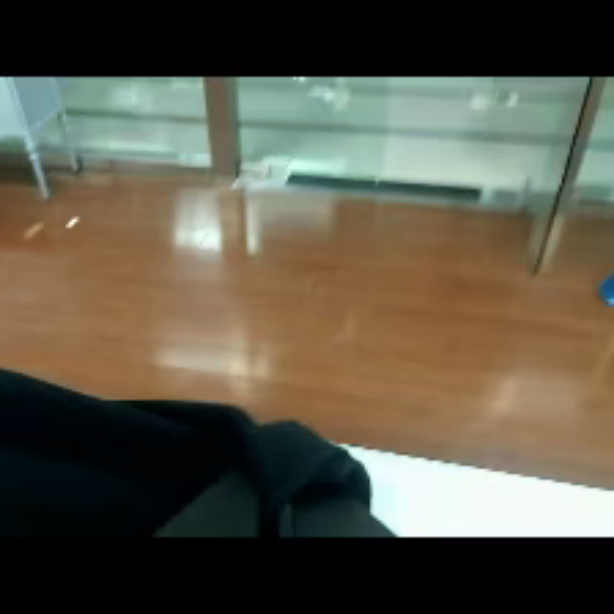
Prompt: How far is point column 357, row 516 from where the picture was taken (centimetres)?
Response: 14.1 cm

